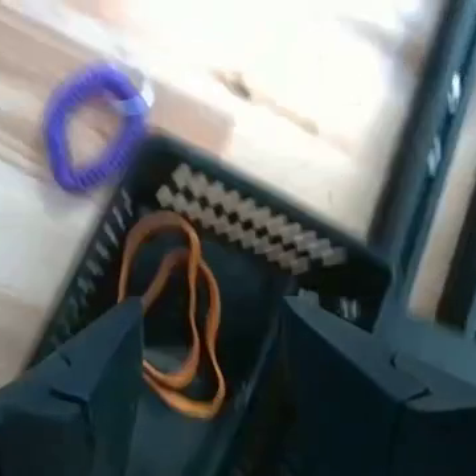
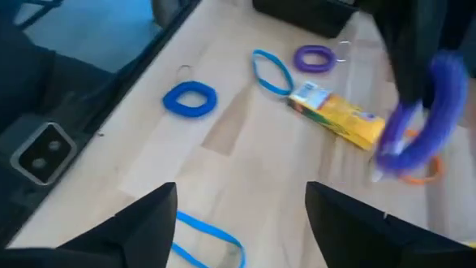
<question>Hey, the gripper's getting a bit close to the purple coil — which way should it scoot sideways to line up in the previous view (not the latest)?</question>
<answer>left</answer>
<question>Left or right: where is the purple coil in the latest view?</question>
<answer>right</answer>
